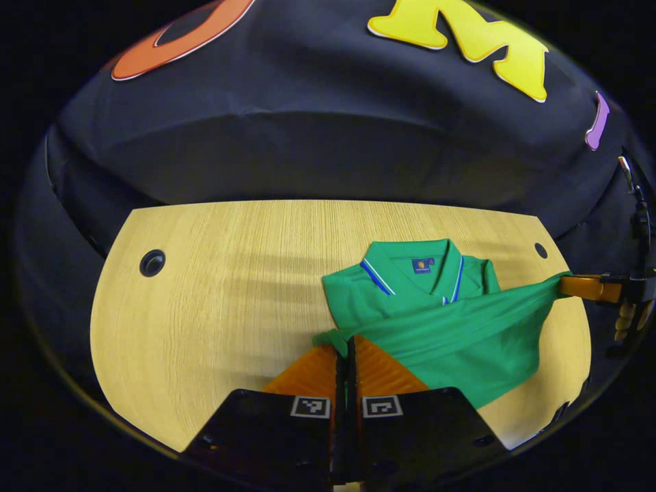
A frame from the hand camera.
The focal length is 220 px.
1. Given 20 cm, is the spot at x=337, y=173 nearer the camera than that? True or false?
false
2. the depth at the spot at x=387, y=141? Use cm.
approximately 28.1 cm
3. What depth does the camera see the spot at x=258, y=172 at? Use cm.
approximately 32.1 cm
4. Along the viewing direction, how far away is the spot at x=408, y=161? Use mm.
approximately 311 mm
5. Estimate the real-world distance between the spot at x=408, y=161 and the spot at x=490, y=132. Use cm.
approximately 16.7 cm
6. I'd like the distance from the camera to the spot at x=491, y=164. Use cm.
approximately 29.9 cm
